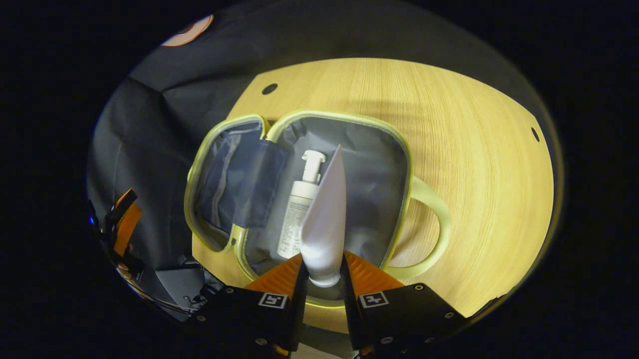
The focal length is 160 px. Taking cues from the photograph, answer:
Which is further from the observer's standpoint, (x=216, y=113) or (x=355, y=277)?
(x=216, y=113)

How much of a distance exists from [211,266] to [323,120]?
1.657 ft

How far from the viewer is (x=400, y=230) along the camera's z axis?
16.1cm

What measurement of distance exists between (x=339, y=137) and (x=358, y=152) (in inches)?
1.60

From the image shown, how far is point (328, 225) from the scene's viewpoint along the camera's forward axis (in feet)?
0.316

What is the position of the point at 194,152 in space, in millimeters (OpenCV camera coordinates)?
(-659, -189, 631)

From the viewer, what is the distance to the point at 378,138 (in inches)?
8.34

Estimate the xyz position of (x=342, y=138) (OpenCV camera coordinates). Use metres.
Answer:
(0.035, -0.083, 0.245)

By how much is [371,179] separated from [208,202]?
0.333 m

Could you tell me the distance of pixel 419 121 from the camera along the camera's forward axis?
9.49 inches

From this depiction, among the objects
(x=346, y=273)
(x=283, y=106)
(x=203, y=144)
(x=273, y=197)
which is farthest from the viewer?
(x=283, y=106)

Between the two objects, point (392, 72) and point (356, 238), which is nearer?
point (356, 238)

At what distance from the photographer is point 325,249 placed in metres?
0.093

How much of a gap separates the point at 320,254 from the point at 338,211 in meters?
0.035

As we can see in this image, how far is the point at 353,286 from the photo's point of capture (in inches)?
3.23

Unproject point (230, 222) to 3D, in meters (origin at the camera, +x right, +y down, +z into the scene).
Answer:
(-0.173, 0.084, 0.267)

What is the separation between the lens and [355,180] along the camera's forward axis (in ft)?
0.801

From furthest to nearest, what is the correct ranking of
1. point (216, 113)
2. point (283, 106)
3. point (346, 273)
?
point (216, 113)
point (283, 106)
point (346, 273)

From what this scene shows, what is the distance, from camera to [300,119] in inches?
9.38

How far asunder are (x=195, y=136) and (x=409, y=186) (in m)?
0.860

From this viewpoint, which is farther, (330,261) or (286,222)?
(286,222)

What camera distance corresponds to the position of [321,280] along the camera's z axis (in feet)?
0.377

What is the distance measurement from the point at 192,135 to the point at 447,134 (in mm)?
937
